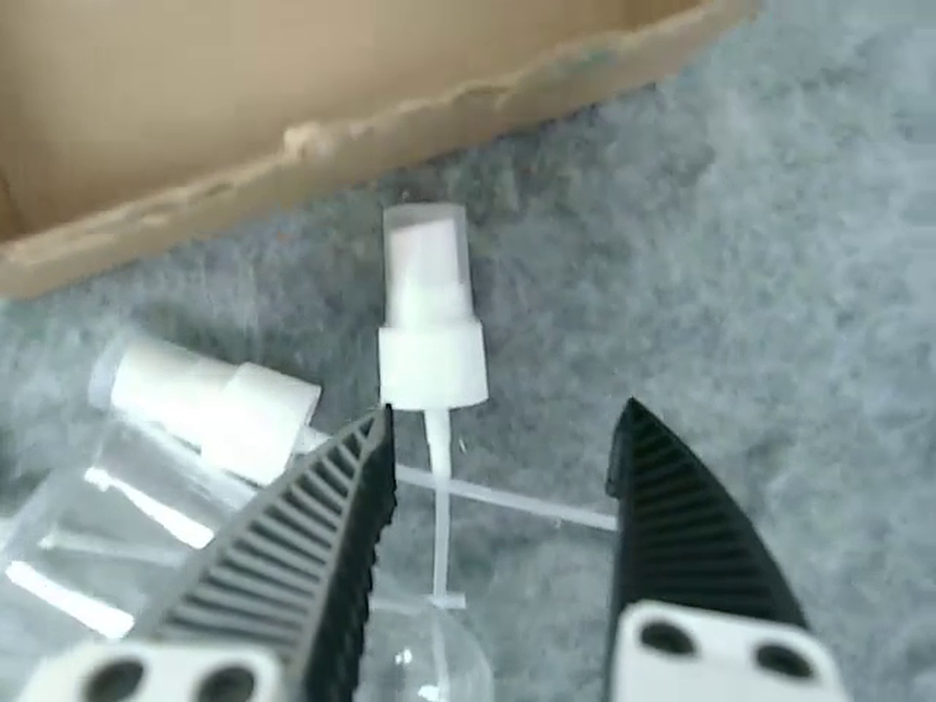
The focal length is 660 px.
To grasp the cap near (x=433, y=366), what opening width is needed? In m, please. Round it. 0.02 m
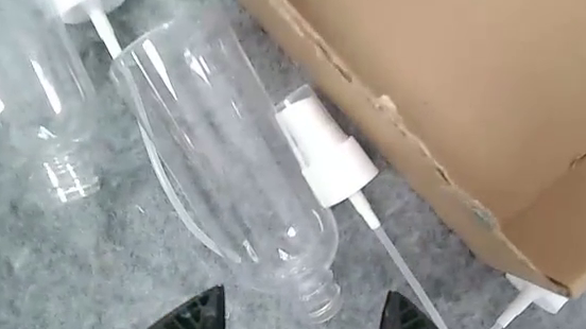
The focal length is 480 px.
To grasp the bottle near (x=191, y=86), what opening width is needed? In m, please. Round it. 0.05 m
